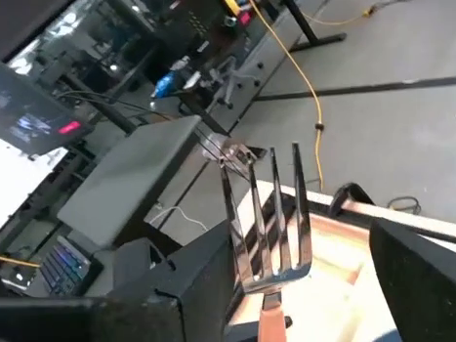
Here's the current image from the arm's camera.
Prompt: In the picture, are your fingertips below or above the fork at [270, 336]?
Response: above

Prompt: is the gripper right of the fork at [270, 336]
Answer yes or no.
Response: yes

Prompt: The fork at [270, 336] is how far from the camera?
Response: 20.5 cm

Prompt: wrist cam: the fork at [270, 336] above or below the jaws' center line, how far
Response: down: 11.4 cm

